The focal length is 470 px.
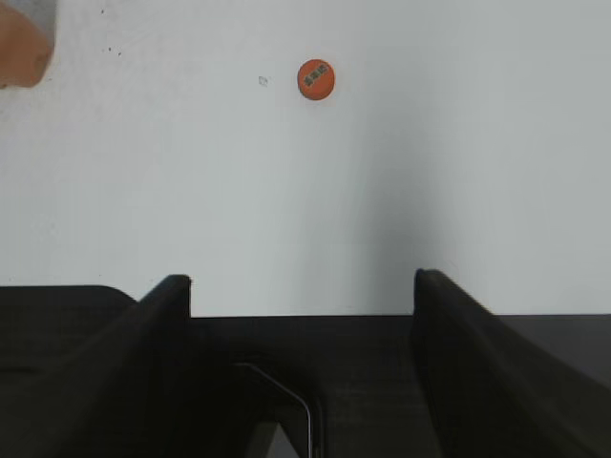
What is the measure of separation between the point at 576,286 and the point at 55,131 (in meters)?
0.416

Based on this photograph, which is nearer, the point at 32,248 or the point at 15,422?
the point at 15,422

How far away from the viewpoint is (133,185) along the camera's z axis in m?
0.371

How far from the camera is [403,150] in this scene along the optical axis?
362 mm

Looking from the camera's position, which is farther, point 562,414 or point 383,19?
point 383,19

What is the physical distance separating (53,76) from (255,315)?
0.848ft

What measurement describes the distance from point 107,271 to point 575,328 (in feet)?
1.130

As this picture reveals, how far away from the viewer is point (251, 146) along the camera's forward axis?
37.0 centimetres

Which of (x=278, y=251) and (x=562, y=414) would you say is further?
(x=278, y=251)

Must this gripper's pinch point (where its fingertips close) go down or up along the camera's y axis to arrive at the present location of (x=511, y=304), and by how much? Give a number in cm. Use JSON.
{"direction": "down", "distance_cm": 4.2}

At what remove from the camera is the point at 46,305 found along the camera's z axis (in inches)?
14.39

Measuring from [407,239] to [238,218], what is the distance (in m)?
0.129

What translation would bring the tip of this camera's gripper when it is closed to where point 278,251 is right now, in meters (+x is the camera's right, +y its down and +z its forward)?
(-0.021, 0.005, 0.234)

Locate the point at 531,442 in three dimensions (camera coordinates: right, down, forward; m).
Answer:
(0.030, 0.031, 0.063)

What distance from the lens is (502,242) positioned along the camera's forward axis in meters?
0.346

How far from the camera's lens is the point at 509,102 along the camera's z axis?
362 mm

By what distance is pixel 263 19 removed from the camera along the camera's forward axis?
387 mm

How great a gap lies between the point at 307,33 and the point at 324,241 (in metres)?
0.171

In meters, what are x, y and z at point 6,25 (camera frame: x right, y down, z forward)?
(-0.218, -0.135, 0.341)

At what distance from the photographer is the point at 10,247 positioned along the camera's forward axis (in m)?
0.367

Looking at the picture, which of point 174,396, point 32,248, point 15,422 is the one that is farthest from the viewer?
point 32,248

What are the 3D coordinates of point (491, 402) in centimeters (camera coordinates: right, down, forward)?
(2.9, 3.1, 7.6)

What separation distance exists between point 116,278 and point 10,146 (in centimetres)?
14.3

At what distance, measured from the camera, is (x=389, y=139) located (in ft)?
1.194

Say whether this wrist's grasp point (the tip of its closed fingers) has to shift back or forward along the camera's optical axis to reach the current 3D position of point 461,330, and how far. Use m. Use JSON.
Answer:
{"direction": "back", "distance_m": 0.032}

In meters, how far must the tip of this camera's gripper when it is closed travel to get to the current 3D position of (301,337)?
0.295

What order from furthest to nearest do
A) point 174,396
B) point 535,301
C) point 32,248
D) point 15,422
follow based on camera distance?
point 32,248
point 535,301
point 174,396
point 15,422
